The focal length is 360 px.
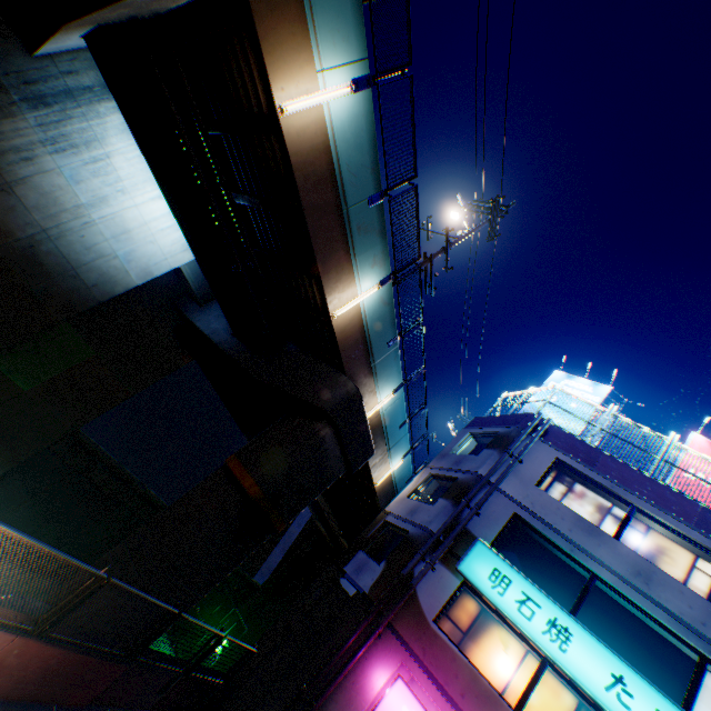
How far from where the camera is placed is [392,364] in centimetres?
1368

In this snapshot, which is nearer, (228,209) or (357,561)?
(228,209)

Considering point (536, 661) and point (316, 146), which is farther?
point (536, 661)

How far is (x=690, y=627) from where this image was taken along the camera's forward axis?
9.88 meters

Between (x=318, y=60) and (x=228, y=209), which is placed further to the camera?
(x=228, y=209)

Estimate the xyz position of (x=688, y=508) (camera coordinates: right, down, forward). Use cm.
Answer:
(1126, 517, 1203)

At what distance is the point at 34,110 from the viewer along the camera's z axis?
10773 mm

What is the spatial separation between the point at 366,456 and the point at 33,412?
15.2 m

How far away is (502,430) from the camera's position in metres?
15.8

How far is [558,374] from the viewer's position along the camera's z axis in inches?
749

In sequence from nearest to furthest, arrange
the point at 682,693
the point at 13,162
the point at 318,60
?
the point at 318,60 → the point at 682,693 → the point at 13,162

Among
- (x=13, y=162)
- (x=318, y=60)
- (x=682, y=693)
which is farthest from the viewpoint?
(x=13, y=162)

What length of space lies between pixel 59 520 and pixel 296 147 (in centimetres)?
2266

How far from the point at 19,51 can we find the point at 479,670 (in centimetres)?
2184

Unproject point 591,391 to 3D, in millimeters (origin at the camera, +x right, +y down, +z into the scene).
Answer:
(11663, 1784, 17562)

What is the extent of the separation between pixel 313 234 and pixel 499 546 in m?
12.2

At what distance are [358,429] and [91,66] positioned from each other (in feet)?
47.4

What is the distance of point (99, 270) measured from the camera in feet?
44.5

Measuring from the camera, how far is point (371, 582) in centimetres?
1216

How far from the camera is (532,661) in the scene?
33.9 ft

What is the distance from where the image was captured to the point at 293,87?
277 inches

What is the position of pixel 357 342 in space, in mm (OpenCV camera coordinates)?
(55, -422, 11734)

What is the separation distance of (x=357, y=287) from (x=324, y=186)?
3036 mm
